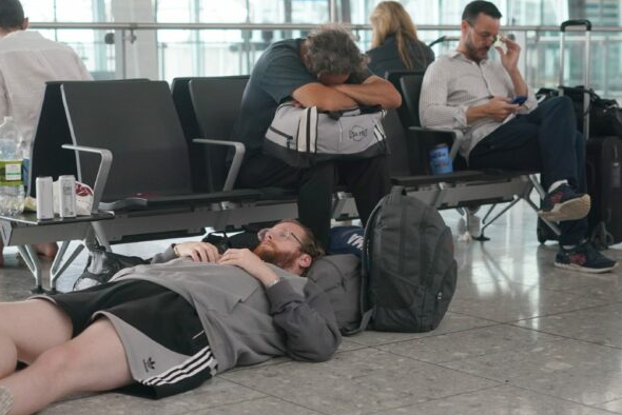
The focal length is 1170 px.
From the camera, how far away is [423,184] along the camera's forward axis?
5483 millimetres

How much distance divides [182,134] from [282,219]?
0.57 metres

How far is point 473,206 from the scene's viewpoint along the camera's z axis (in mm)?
5941

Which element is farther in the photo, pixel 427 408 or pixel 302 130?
pixel 302 130

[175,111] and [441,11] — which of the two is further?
[441,11]

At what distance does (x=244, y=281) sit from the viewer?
11.3 feet

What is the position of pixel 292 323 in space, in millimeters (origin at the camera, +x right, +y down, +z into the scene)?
(-55, 344, 3446)

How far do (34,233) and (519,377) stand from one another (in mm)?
2007

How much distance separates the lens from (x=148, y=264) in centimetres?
362

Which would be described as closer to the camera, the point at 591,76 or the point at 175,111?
the point at 175,111

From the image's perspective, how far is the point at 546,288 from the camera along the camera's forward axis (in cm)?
487

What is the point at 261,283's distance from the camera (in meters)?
3.46

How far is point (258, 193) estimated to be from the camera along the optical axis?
4.86 metres

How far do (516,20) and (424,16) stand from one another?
121cm

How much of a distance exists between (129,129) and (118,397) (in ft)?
6.32

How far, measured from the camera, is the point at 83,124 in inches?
189

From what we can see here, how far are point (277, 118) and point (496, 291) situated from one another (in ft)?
3.77

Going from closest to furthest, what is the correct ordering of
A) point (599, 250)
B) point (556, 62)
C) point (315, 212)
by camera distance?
point (315, 212) < point (599, 250) < point (556, 62)

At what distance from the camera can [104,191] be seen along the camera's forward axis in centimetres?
483

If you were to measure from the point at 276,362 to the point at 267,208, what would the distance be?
4.84ft

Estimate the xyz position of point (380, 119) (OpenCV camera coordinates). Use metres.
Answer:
(0.30, -0.38, 5.02)

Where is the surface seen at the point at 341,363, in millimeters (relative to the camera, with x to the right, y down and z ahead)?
(92, 480, 3577)

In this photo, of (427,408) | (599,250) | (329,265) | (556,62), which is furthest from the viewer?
(556,62)
